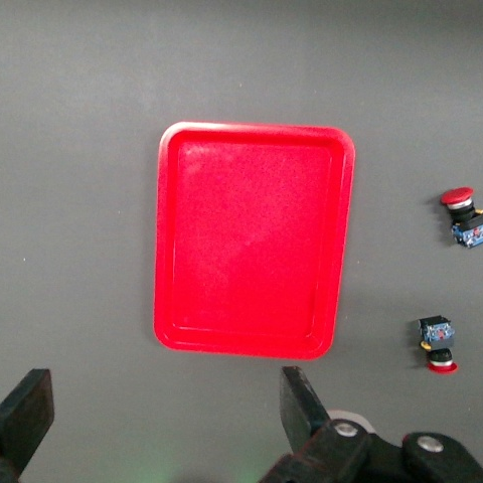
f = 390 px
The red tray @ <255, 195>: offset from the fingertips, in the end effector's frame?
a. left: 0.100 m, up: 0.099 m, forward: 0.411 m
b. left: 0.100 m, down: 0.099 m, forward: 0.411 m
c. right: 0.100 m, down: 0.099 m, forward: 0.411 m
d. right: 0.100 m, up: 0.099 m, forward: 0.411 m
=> d.
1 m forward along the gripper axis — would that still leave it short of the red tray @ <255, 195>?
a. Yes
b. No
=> b.
